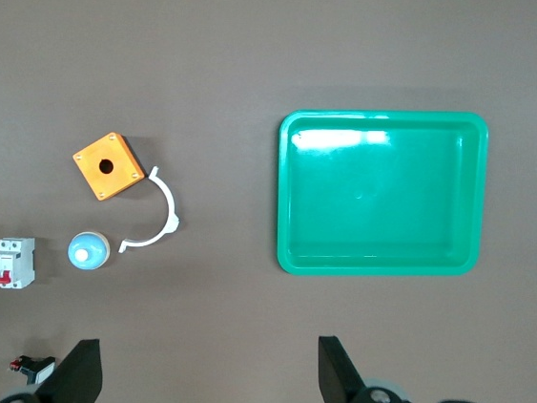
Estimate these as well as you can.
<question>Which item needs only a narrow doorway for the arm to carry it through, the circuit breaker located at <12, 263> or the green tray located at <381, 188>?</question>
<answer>The circuit breaker</answer>
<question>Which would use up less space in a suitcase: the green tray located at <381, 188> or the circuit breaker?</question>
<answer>The circuit breaker</answer>
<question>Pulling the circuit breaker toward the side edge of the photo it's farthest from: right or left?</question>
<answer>Right</answer>
